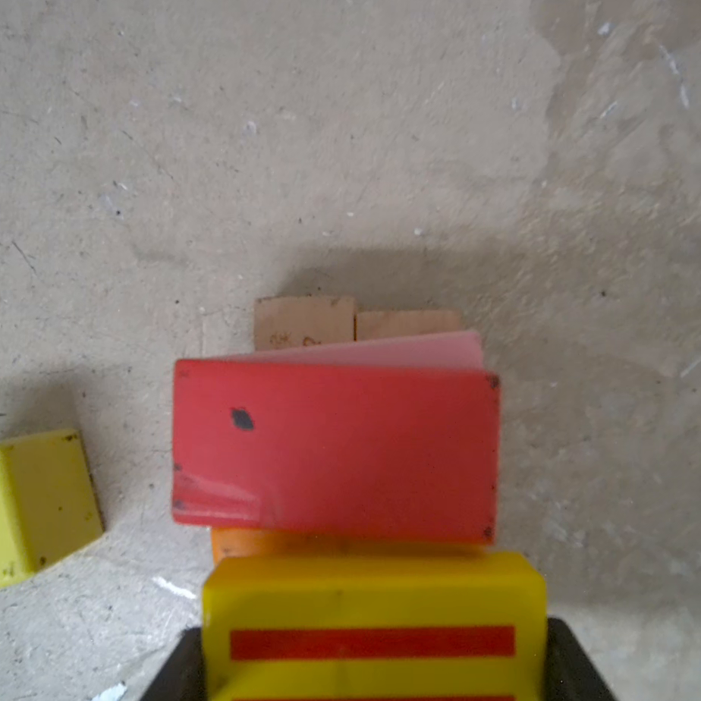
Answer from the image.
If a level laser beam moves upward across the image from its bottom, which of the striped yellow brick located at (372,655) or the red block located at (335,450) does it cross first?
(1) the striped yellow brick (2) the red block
1
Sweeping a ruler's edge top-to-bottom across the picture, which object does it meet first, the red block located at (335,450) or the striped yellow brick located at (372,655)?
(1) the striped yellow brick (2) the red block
2
